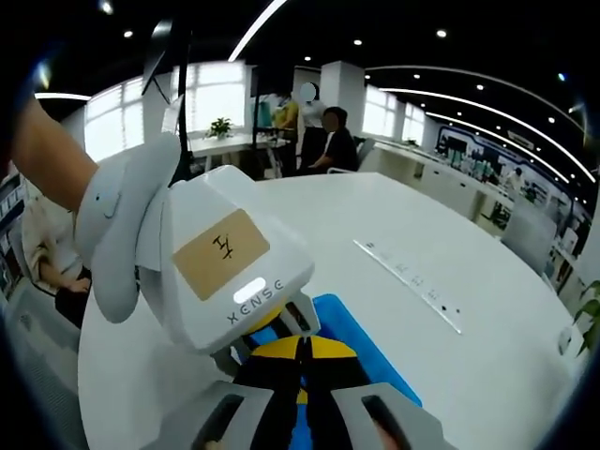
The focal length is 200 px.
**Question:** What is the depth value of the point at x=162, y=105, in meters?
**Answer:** 2.479

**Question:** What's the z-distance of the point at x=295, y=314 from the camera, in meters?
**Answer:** 0.130

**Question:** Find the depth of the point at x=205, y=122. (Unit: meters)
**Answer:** 3.149

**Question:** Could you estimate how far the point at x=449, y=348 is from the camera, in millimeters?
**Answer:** 197

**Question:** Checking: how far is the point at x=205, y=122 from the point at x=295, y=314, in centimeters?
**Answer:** 434.6

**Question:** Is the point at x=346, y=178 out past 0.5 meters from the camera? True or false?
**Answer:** True

